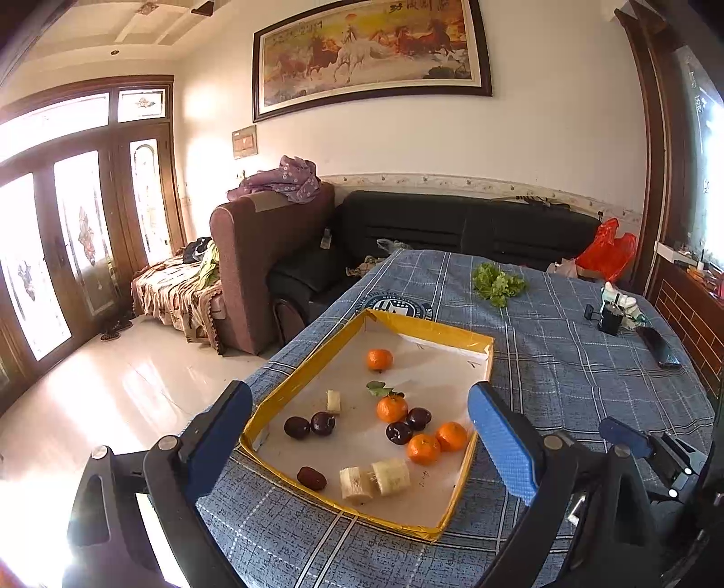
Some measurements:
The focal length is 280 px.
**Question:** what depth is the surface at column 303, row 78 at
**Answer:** Roughly 160.5 cm.

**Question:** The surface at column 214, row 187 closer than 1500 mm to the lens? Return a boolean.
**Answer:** false

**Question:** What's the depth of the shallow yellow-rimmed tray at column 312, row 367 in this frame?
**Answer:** The depth is 37.6 cm.

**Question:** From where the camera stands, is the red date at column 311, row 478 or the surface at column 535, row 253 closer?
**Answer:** The red date at column 311, row 478 is the nearer one.

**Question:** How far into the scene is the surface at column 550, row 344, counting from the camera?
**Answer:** Roughly 42.8 cm.

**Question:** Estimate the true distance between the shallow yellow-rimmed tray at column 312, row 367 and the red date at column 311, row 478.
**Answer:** My estimate is 16.7 cm.

